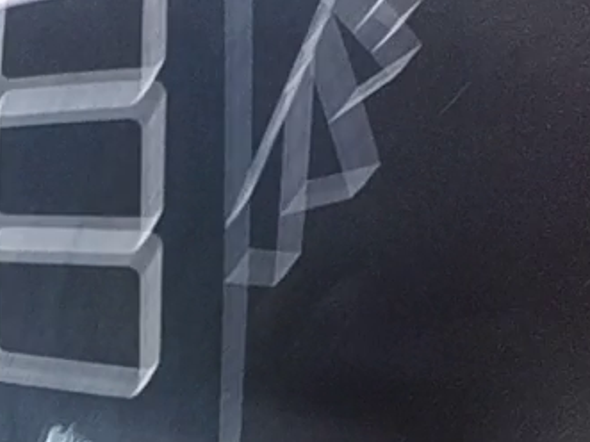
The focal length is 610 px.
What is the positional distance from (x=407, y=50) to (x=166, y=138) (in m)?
0.059

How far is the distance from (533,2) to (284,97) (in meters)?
0.064

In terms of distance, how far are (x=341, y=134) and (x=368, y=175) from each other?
0.011m

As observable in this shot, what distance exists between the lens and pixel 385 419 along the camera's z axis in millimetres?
134

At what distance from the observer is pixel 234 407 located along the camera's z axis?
0.451 ft

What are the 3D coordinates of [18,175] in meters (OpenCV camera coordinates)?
(-0.070, -0.012, 0.144)

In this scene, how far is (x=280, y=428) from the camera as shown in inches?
5.37

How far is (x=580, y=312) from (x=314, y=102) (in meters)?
0.077

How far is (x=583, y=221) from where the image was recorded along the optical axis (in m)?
0.131

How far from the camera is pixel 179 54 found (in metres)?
0.140

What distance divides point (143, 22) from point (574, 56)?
0.339 feet

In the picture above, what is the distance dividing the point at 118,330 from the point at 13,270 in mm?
33

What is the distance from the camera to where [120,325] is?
0.461 feet

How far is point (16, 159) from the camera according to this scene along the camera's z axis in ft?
0.472

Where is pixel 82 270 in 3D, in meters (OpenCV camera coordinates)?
(-0.051, 0.012, 0.142)

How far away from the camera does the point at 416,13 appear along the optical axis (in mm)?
135

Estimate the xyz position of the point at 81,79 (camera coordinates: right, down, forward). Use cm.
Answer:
(-5.2, -3.6, 14.3)

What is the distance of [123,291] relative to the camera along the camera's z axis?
0.141 meters
